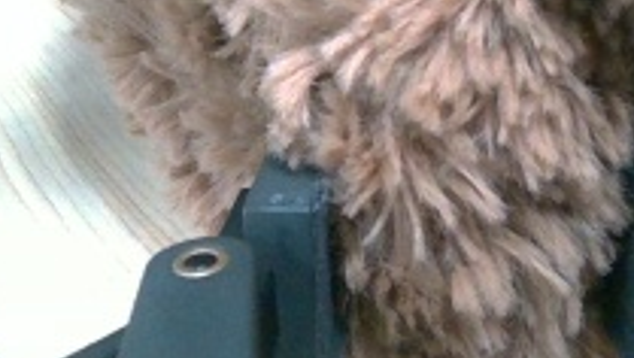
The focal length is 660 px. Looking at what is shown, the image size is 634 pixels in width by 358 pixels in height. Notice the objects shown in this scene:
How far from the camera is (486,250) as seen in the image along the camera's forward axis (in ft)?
0.247

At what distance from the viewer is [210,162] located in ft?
0.407

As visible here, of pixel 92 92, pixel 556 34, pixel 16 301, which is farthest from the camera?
pixel 92 92

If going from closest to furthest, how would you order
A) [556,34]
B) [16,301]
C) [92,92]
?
1. [556,34]
2. [16,301]
3. [92,92]

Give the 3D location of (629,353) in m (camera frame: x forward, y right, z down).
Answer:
(0.079, 0.039, 0.022)

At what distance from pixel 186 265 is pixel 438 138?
0.030 meters

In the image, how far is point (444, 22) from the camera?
70 millimetres

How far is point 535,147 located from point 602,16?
1.7 centimetres

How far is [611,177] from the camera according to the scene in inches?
2.97

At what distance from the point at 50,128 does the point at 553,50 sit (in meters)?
0.189

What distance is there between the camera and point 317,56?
3.07 inches

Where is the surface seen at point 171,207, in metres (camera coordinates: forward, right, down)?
(0.184, -0.038, 0.007)

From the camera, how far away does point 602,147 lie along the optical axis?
73mm

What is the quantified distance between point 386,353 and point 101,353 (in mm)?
35

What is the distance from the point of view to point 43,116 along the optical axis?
0.748ft

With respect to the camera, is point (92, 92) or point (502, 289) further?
point (92, 92)

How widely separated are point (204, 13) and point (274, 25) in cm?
2.5

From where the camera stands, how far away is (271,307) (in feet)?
0.244

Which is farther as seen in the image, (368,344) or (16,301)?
(16,301)

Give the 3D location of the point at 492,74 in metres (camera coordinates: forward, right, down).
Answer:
(0.069, 0.019, -0.011)

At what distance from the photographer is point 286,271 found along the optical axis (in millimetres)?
77

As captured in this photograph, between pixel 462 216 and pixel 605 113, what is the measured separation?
2.1 cm

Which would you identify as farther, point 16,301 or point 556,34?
point 16,301
